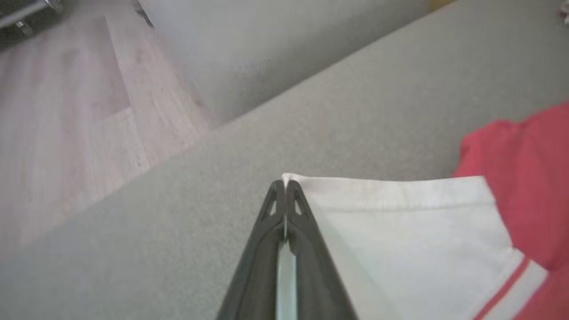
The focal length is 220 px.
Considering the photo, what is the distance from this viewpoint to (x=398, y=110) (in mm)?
215

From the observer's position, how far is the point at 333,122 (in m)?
0.223

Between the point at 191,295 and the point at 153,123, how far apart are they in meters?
0.808

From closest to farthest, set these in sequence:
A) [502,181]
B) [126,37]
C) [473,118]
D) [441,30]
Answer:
1. [502,181]
2. [473,118]
3. [441,30]
4. [126,37]

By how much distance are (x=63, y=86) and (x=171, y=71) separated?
0.593 meters

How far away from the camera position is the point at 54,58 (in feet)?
3.915

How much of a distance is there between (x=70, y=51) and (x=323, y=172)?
5.856 ft

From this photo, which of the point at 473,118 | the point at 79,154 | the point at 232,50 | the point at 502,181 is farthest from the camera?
the point at 79,154

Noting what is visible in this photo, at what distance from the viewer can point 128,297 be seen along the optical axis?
0.530ft

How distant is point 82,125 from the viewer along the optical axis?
2.776 ft

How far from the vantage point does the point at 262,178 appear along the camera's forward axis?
0.199 meters

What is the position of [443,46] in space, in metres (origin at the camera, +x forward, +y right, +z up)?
(0.266, 0.201, 0.157)

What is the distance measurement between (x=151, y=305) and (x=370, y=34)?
1.770 ft

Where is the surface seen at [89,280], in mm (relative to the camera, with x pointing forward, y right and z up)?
(175, -165, -94)

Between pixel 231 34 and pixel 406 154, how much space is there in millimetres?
372

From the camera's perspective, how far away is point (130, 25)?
1263 millimetres

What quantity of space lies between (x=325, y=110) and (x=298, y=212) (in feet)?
0.572

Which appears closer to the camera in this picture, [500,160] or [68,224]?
[500,160]

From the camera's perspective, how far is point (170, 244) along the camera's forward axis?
0.179 m

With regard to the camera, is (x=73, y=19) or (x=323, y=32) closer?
(x=323, y=32)

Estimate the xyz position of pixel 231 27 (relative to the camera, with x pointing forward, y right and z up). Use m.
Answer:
(0.400, -0.099, 0.266)

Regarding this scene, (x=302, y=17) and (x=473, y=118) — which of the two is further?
(x=302, y=17)

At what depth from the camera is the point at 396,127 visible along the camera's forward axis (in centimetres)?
20.4
